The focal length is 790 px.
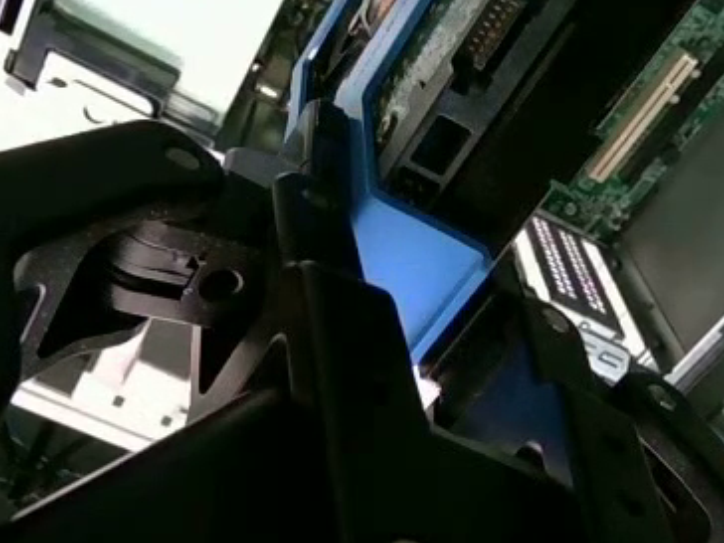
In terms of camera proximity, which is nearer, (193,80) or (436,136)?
(436,136)

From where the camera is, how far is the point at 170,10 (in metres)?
0.287

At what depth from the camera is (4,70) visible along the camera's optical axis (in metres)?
0.289

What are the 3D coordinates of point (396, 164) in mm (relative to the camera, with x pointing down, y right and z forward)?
(-19, 6, 136)

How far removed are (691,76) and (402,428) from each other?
0.416 meters

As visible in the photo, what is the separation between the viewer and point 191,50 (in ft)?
0.968

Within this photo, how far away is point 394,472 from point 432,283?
67 millimetres

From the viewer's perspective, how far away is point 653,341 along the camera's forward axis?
40.3cm

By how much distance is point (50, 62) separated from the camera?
0.284 m

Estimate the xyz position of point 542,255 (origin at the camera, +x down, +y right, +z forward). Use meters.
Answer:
(-0.009, 0.098, 0.434)

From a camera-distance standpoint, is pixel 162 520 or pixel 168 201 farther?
pixel 168 201

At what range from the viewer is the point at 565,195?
18.97 inches

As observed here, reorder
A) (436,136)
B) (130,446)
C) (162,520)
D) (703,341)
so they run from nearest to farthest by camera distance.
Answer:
(162,520) → (436,136) → (703,341) → (130,446)

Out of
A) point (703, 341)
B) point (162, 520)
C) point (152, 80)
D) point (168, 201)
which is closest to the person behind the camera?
point (162, 520)

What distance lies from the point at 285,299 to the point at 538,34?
6.0cm

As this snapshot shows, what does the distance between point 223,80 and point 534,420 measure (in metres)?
0.229

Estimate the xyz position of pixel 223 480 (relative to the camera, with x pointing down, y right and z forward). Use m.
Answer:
(0.019, -0.013, 0.073)

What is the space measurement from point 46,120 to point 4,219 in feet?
0.776

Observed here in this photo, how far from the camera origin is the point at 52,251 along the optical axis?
0.289 ft

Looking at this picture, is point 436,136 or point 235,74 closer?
point 436,136

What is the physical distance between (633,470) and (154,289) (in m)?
0.068

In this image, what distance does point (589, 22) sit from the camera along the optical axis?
11.8 centimetres

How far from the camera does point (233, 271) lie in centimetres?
11.1
